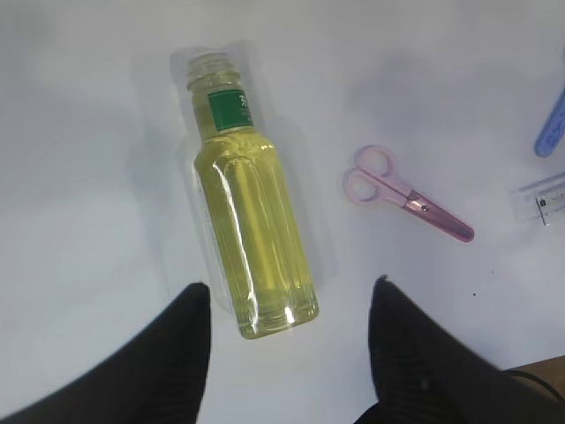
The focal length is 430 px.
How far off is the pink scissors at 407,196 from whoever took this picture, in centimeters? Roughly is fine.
The distance between the lens and the pink scissors at 407,196 is 37 centimeters.
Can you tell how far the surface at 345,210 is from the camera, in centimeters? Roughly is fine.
Seen from the camera, the surface at 345,210 lies at a depth of 37 centimeters.
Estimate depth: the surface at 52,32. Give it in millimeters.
Measured from the camera, the surface at 52,32 is 341 millimeters away.
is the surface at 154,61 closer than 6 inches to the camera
No
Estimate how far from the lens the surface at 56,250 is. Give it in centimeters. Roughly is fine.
The z-distance from the camera to the surface at 56,250 is 34 centimeters.
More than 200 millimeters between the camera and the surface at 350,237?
Yes
